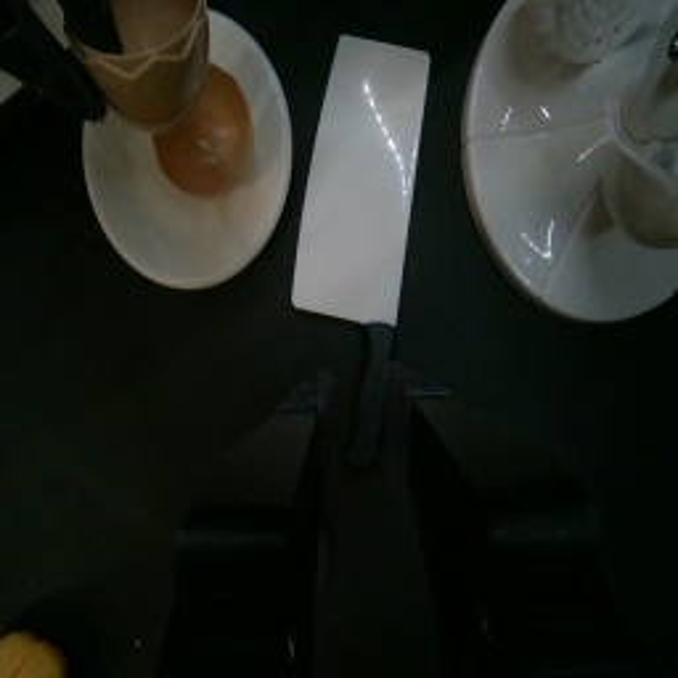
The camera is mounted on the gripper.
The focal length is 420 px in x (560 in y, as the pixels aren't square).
what's the real distance the cleaver @ (x=361, y=181) to the spot at pixel (x=101, y=599)
In cm, please. Digits only.
21.1

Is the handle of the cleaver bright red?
No, the cleaver's handle is black.

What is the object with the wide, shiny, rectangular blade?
It is a cleaver.

What's the camera's distance to the spot at pixel (x=446, y=117)? In cm, please. Digits only.
21.1

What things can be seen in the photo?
There is a cleaver, a white dish with a brown round object and a cup-like container, a divided white plate with containers on it, part of a yellow object, and the dark gripper's jaws.

Tell me how far into the scene the cleaver @ (x=361, y=181) sits, measured from the camera. In cm, please. Digits only.
20.9

